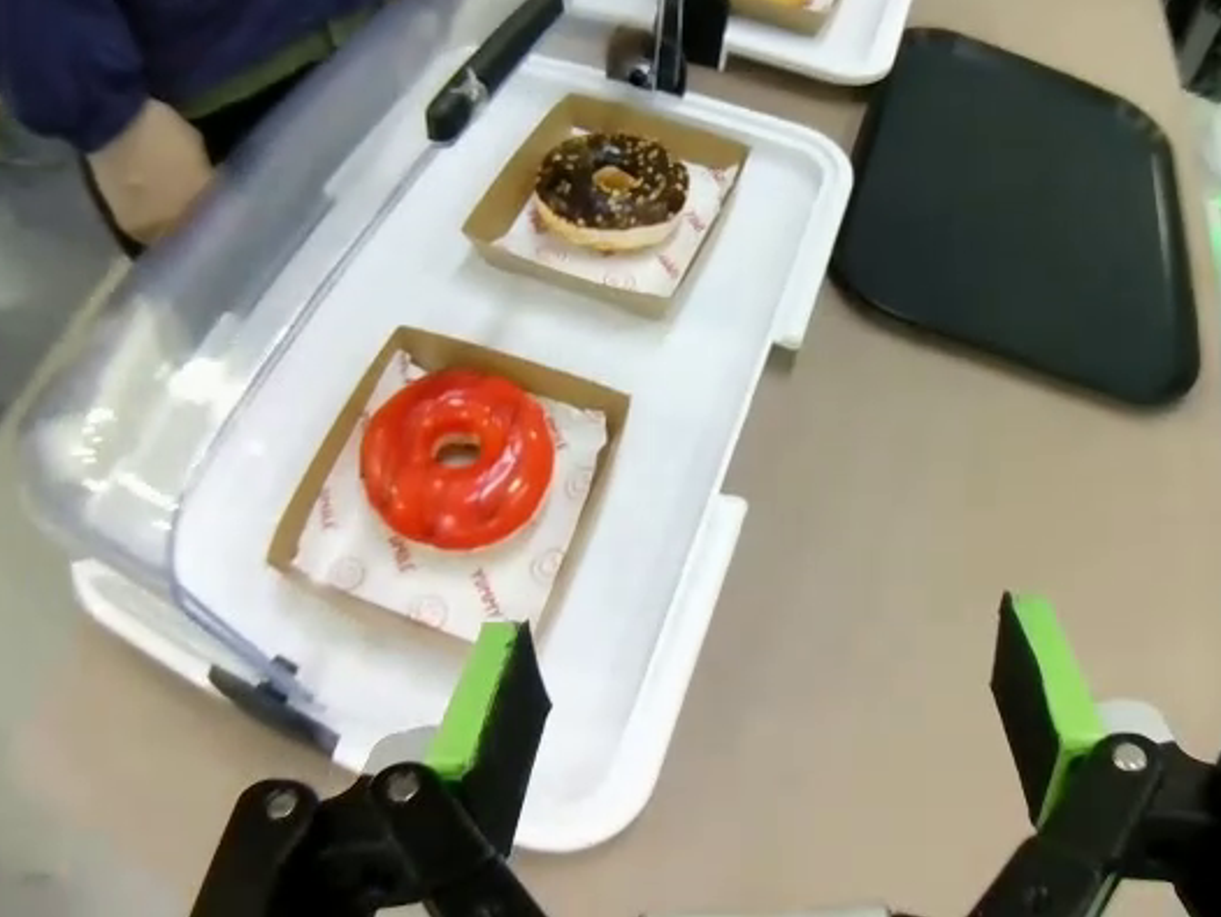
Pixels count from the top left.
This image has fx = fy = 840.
**Question:** please estimate depth for the shallow brown cardboard tray at column 690, row 142
**Answer:** ~52.7 cm

**Question:** Find the true width of the red donut.
**Answer:** ~9.2 cm

**Question:** Estimate how far the red donut at column 432, row 502 lies from the shallow brown cardboard tray at column 690, row 142 in the physical scene.
**Answer:** ~29.5 cm

